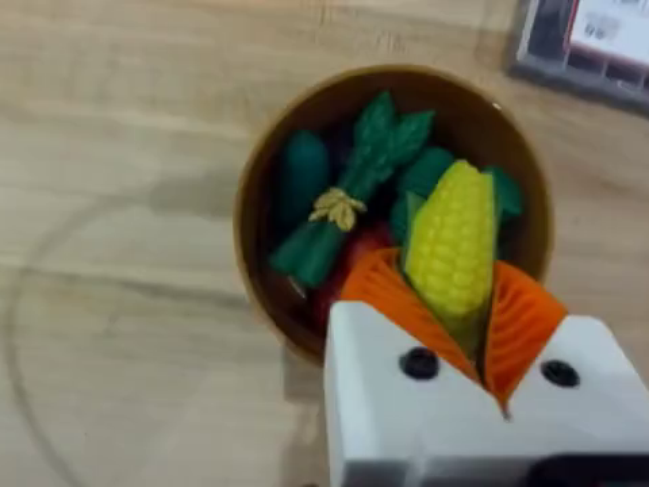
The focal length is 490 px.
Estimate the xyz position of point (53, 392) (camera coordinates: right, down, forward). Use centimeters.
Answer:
(-16.1, 8.9, 28.8)

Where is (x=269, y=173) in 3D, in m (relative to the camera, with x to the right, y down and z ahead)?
(-0.027, -0.034, 0.239)

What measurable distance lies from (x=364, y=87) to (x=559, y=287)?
19.1 cm

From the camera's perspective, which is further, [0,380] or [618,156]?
[618,156]

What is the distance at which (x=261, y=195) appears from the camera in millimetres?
238

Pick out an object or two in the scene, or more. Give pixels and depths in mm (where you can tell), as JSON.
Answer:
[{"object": "vegetable", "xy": [452, 249]}, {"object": "bucket", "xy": [258, 176], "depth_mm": 226}]

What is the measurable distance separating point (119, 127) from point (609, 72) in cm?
29.8

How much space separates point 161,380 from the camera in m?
0.294

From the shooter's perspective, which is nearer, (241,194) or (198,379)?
(241,194)

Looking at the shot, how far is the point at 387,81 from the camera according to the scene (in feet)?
0.741

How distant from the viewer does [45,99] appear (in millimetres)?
297

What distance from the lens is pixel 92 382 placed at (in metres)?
0.290

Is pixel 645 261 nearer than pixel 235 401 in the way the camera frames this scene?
No

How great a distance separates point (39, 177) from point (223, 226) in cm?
11.4

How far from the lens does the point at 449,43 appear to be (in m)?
0.322

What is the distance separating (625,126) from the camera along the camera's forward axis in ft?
1.082

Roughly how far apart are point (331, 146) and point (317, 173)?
0.023 m

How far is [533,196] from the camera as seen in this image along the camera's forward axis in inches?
8.90
